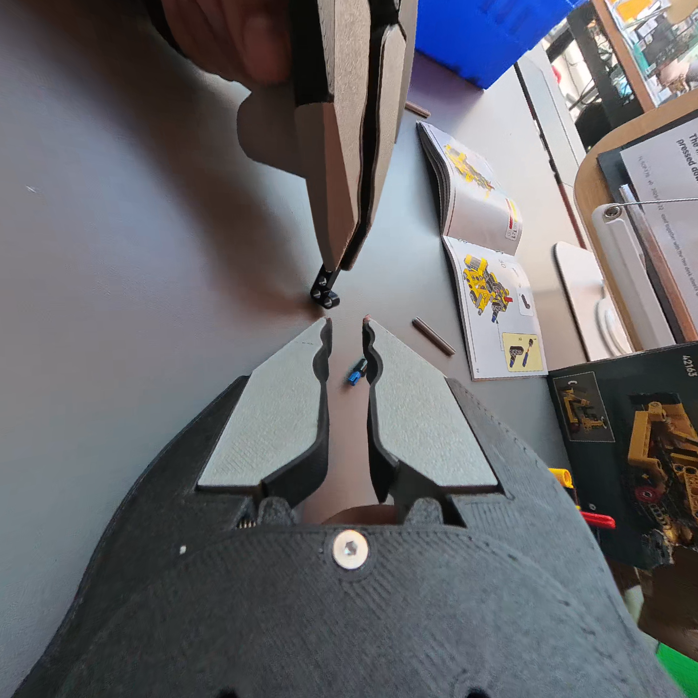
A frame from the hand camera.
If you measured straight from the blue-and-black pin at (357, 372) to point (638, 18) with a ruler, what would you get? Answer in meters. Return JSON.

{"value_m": 2.318}

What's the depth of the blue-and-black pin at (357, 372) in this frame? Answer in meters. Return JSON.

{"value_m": 0.160}

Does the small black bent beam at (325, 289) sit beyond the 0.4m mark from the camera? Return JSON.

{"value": false}

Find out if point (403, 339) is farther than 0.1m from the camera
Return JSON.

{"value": true}

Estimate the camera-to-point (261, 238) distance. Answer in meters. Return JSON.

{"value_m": 0.158}

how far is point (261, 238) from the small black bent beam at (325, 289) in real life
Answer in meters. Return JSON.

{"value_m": 0.044}

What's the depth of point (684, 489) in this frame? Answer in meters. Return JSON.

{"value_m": 0.180}

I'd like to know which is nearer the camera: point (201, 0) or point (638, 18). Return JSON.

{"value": "point (201, 0)"}

